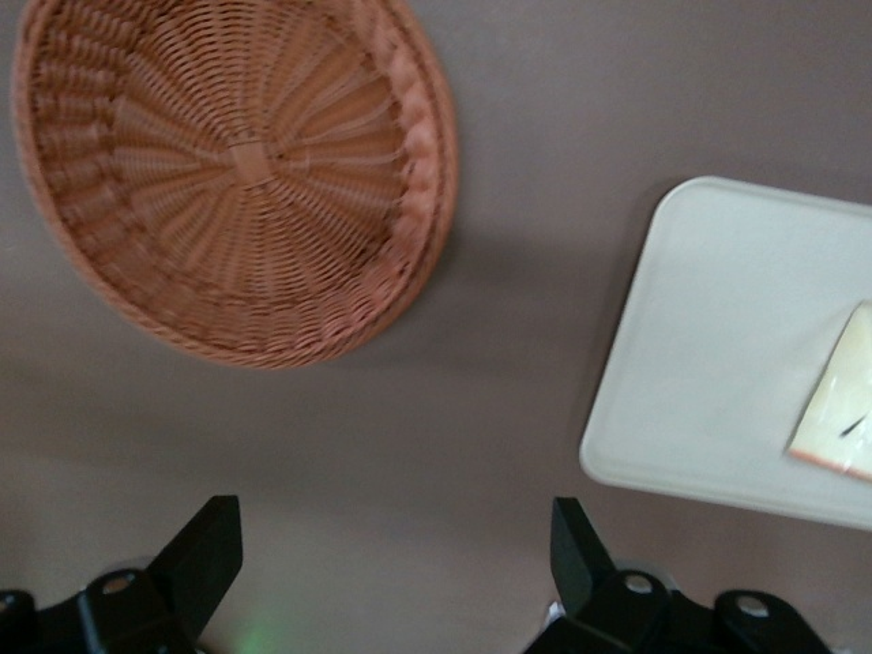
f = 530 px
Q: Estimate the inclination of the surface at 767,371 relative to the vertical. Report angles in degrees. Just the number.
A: 90
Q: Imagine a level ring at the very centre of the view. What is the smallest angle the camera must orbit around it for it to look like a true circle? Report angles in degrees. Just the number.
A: 20
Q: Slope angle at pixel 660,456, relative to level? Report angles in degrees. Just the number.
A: 0
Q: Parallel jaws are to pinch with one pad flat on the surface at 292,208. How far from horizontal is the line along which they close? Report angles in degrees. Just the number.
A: 89
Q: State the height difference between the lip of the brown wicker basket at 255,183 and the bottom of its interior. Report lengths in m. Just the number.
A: 0.044
